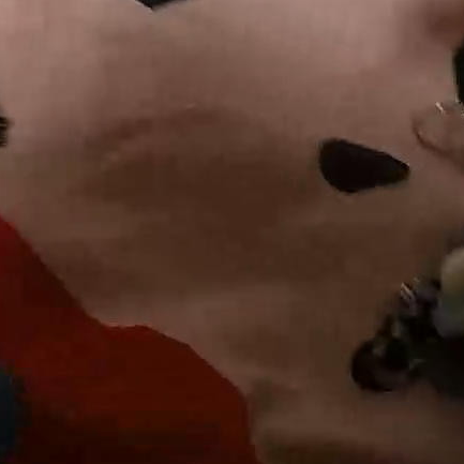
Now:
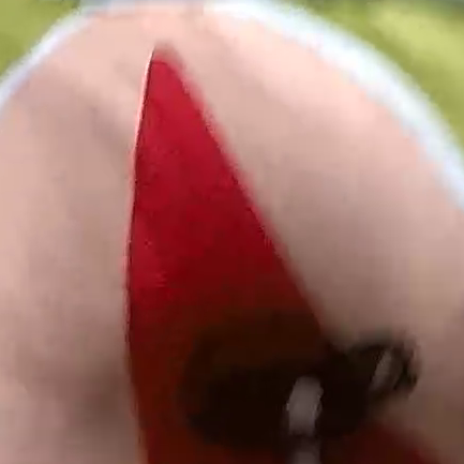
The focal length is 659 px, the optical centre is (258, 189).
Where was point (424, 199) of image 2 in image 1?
out of view
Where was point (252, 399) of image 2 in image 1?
out of view
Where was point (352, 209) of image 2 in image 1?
out of view
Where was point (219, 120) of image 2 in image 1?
out of view
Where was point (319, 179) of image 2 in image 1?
out of view
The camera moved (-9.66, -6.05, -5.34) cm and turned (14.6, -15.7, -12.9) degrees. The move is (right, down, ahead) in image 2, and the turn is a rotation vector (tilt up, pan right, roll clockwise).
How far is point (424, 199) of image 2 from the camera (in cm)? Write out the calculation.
In image 1: out of view, so can't triangulate
Estimated depth ≈ 32.7 cm
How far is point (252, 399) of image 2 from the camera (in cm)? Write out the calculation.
In image 1: out of view, so can't triangulate
Estimated depth ≈ 25.3 cm
